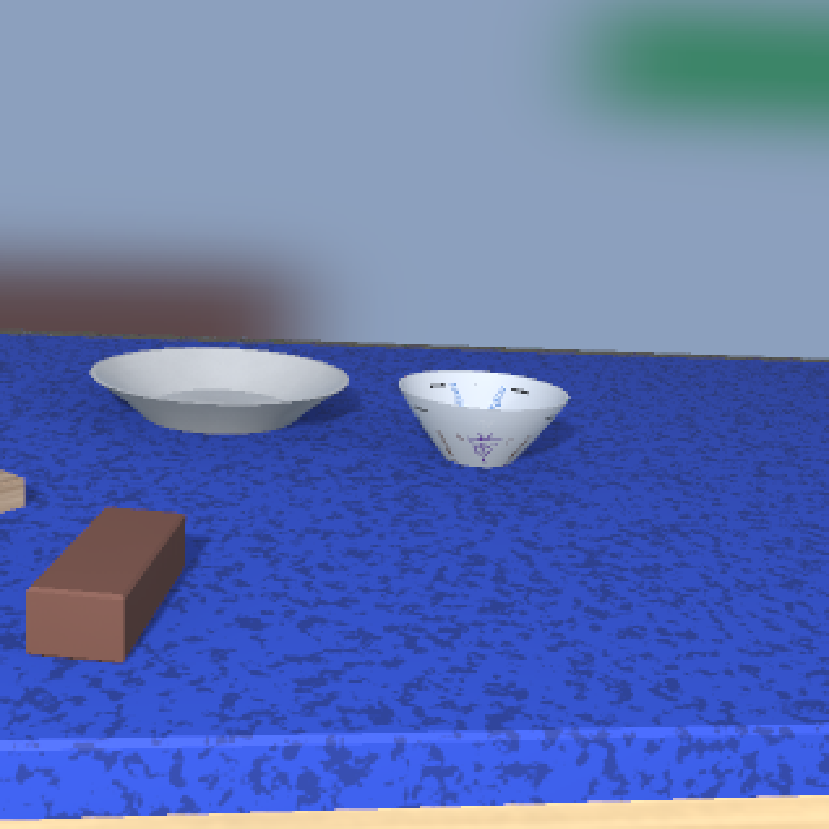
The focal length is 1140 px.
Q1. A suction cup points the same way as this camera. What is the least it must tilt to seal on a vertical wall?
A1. approx. 14°

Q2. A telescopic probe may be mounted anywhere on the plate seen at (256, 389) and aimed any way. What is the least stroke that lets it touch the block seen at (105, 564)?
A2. approx. 15.3 cm

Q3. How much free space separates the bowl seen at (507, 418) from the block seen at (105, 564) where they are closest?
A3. approx. 16.7 cm

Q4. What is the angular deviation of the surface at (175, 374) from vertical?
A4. approx. 56°

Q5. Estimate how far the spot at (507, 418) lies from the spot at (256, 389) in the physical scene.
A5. approx. 19.0 cm

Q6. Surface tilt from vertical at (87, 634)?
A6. approx. 0°

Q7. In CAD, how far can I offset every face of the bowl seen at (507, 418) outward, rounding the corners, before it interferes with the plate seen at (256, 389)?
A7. approx. 3.9 cm

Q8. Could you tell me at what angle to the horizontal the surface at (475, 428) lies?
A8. approx. 55°

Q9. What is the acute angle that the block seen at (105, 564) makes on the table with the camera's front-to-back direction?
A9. approx. 2°

